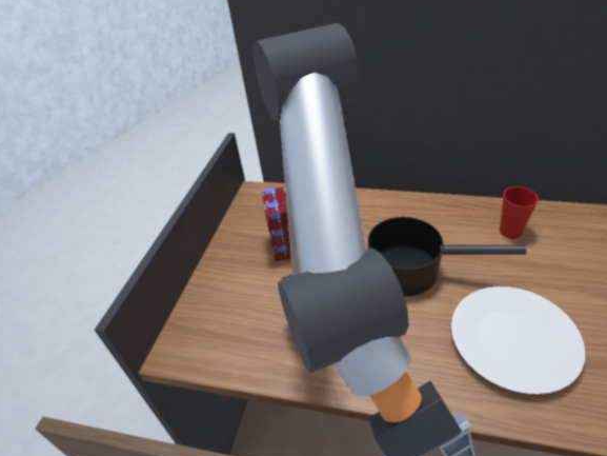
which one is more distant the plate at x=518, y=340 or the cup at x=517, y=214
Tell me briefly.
The cup is further.
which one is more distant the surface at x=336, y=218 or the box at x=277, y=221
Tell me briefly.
The box at x=277, y=221 is further.
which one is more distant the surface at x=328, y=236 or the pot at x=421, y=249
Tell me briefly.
The pot at x=421, y=249 is further.
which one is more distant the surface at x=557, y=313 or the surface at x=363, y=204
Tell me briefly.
The surface at x=363, y=204 is further.
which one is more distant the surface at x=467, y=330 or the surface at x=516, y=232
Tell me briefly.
The surface at x=516, y=232 is further.
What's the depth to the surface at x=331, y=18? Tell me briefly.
The surface at x=331, y=18 sits about 1.178 meters away.
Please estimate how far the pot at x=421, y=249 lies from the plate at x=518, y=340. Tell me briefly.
Roughly 0.307 meters.
